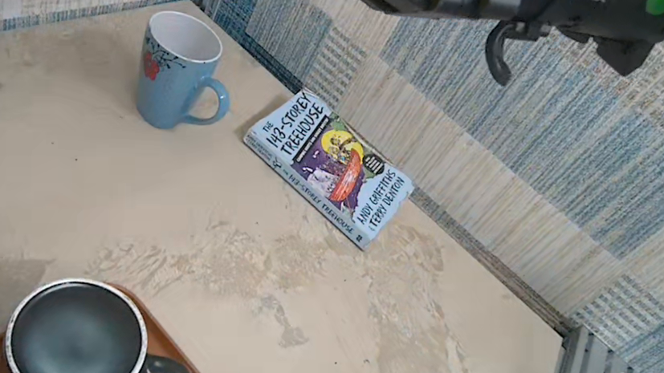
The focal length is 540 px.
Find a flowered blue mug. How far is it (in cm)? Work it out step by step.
Pixel: (180, 71)
Edges: (140, 73), (220, 63)
Span in the image = √((220 - 140)² + (73 - 63)²) = 81 px
True span ≈ 8.5 cm
Depth = focal length · true span / span in the image = 540 · 8.5 / 81 = 56.7 cm
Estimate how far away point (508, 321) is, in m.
0.67
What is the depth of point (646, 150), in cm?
61.2
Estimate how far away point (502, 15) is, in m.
0.22
